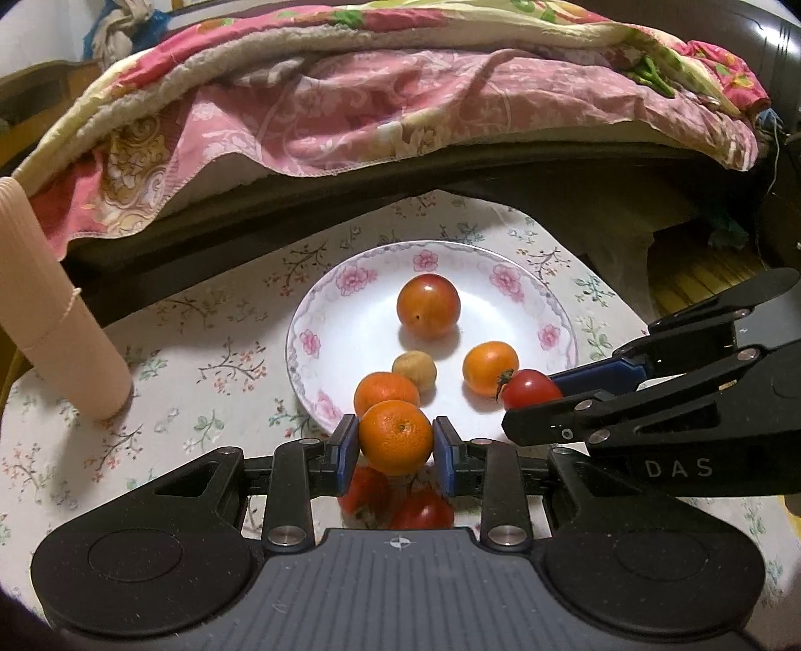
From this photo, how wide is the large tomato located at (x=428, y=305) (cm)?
Measured across, the large tomato located at (x=428, y=305) comes to 4.2 centimeters.

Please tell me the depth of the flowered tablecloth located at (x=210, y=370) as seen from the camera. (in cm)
The flowered tablecloth located at (x=210, y=370) is at a depth of 25.0 centimeters.

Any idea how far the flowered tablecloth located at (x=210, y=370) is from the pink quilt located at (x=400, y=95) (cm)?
The Euclidean distance from the flowered tablecloth located at (x=210, y=370) to the pink quilt located at (x=400, y=95) measures 26.5 centimeters.

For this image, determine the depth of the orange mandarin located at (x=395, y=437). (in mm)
The camera sees the orange mandarin located at (x=395, y=437) at a depth of 140 millimeters.

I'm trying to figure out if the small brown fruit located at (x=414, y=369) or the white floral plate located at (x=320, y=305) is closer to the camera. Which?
Of the two, the small brown fruit located at (x=414, y=369) and the white floral plate located at (x=320, y=305), the one nearest the camera is the small brown fruit.

